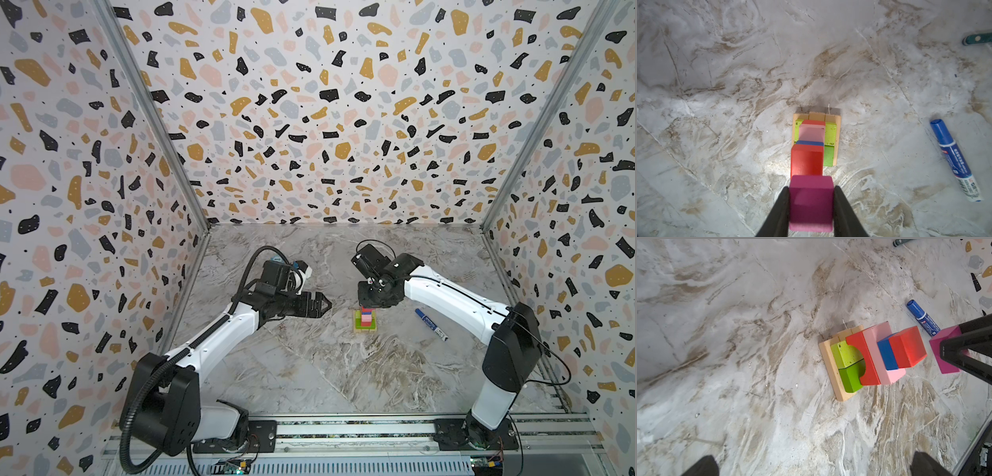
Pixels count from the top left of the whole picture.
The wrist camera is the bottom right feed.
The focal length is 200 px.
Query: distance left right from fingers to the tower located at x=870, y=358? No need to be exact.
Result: Right by 6 cm
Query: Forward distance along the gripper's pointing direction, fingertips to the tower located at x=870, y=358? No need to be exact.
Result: 13 cm
